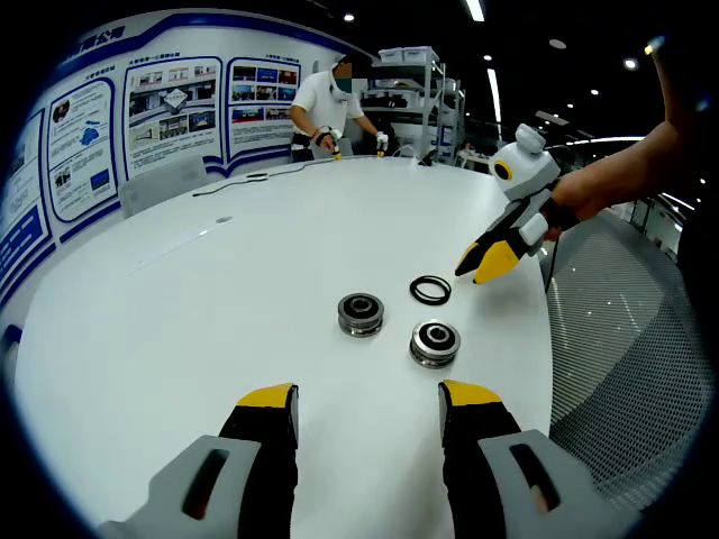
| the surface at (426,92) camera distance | 1728 millimeters. |
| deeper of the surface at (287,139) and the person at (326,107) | The surface at (287,139). |
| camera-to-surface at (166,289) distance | 242 millimeters. |
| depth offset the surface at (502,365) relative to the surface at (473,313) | -58 millimeters. |
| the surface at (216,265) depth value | 295 millimeters. |
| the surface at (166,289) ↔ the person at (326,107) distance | 1488 millimeters. |
